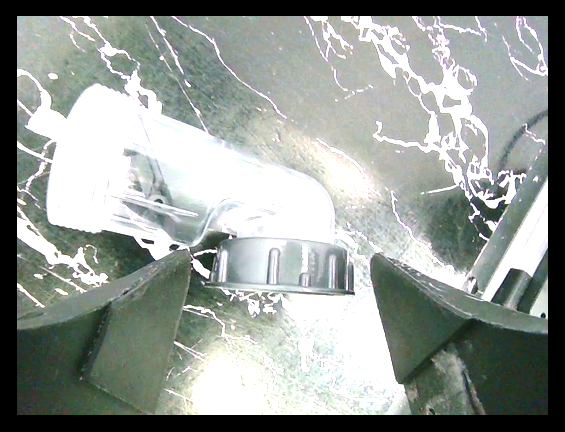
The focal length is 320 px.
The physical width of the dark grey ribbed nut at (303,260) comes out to 2.0 cm.
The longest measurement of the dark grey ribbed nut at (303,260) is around 6.1 cm.
